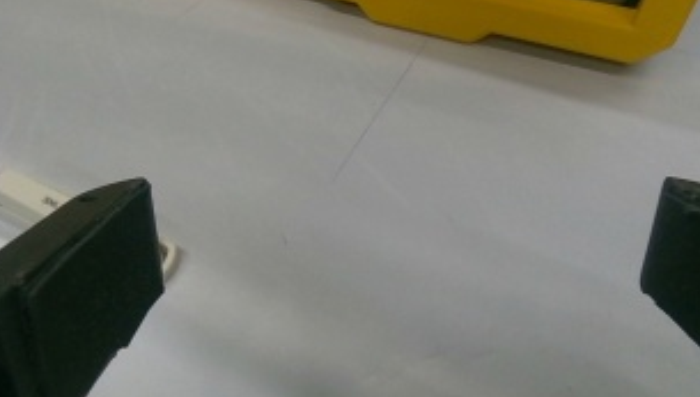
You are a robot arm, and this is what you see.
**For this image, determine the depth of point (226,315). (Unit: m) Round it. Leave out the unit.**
0.14

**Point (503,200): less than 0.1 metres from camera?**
No

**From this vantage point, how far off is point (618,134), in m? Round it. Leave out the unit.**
0.19

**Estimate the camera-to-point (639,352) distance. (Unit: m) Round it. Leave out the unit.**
0.13

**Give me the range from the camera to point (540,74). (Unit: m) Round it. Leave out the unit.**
0.21

